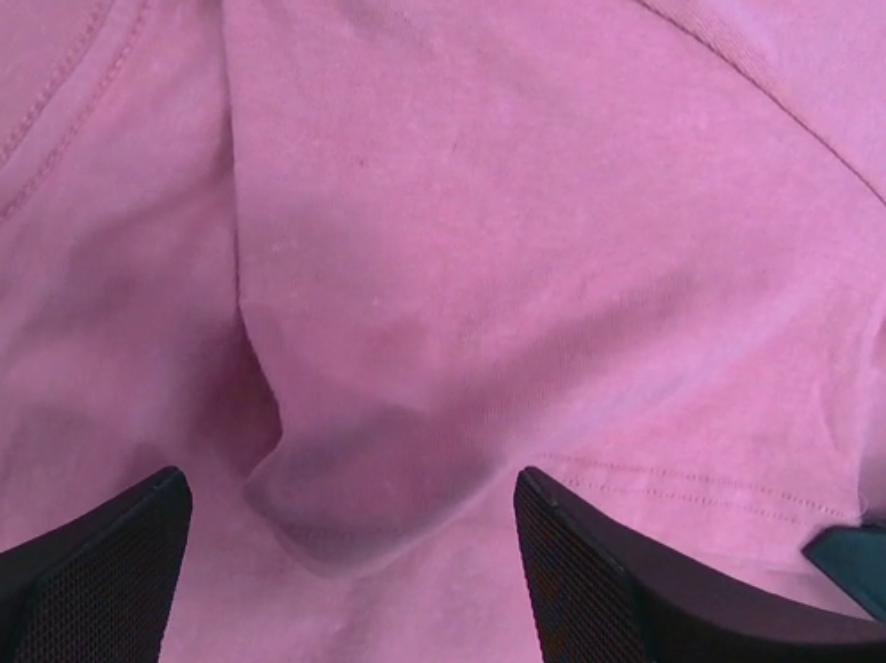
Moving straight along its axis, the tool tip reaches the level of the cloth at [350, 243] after 5.4 centimetres.
